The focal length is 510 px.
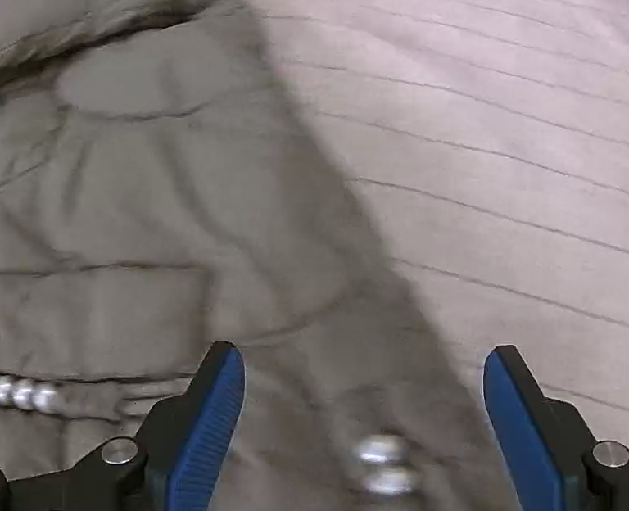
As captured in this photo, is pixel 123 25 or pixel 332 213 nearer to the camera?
pixel 332 213

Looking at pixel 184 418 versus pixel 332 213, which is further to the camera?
pixel 332 213

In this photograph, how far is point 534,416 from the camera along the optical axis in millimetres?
81

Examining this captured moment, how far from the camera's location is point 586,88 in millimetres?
253

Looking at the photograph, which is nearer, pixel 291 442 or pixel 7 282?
pixel 291 442

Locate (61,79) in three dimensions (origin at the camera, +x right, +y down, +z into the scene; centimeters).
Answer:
(-14.9, -9.7, 25.2)

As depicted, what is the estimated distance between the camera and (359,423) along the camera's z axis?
0.490 feet

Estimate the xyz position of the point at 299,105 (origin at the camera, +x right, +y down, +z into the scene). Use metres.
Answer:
(-0.009, -0.081, 0.264)

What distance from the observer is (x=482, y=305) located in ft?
0.660

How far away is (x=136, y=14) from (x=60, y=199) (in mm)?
122

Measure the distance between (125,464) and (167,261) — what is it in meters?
0.120

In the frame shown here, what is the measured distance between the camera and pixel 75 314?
0.176 meters

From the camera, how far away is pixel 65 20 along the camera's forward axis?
0.241 metres

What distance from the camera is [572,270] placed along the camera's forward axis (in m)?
0.203

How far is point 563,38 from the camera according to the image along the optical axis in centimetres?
27.7

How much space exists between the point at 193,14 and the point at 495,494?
282mm

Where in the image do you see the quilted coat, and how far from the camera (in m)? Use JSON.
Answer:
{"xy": [61, 231], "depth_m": 0.197}

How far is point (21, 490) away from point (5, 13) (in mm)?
282
